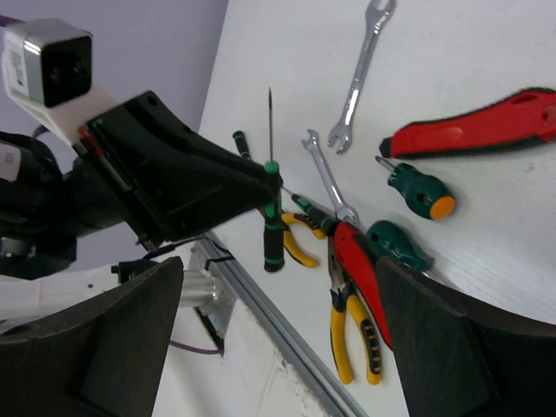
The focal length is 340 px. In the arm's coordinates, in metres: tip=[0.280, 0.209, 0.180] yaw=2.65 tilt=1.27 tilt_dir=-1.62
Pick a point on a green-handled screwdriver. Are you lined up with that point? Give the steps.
Green-handled screwdriver: at (429, 199)
Going straight down, the gripper lands at: (480, 268)
Error right in the image ≈ -0.018 m
Error up in the image ≈ 0.054 m
Image right, in the arm's axes = (cos(yaw), sin(yaw)) = (cos(2.65), sin(2.65)) = (-0.882, 0.472)
Image up, in the arm's axes = (-sin(yaw), cos(yaw)) = (-0.472, -0.882)
Move = error right * image right + error up * image up = -0.018 * (-0.882, 0.472) + 0.054 * (-0.472, -0.882) = (-0.010, -0.056) m
New position = tip + move = (0.280, 0.209) + (-0.010, -0.056) = (0.270, 0.153) m
Length of the move = sqrt((-0.010)^2 + (-0.056)^2) = 0.057 m
Lined up (within 0.02 m)? 0.057 >= 0.02, so no
